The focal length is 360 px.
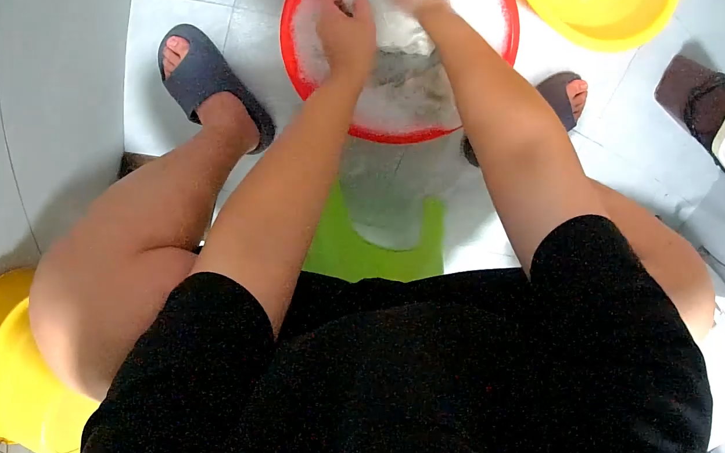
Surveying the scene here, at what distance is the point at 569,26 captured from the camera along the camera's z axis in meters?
0.45

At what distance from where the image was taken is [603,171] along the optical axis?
2.372 ft

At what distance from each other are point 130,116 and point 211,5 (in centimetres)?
29.5

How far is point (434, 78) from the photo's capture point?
1.748ft

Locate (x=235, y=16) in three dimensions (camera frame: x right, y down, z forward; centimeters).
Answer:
(-22.4, -35.5, 51.0)

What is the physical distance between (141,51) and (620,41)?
2.909ft

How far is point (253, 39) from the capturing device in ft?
1.77

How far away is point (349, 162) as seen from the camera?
772 millimetres

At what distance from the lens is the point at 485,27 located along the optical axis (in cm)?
45.7

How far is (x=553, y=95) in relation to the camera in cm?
62.7

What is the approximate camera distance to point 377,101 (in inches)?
21.51

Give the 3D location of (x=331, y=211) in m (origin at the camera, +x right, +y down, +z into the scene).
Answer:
(-0.060, -0.028, 0.689)

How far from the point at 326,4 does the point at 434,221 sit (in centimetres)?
50.8

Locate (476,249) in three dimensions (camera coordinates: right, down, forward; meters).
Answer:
(0.243, 0.051, 0.738)

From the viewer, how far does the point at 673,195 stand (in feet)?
2.70
